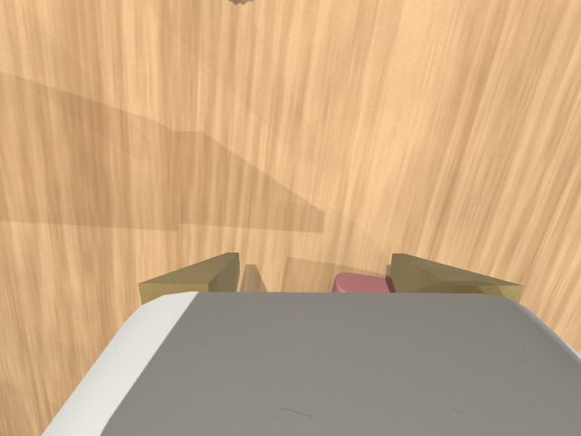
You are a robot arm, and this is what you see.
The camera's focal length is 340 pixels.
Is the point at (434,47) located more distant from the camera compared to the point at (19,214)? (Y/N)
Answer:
N
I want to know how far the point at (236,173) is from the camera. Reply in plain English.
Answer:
I'd estimate 14.2 centimeters.
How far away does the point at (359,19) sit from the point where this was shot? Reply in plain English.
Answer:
About 12.2 centimeters from the camera.
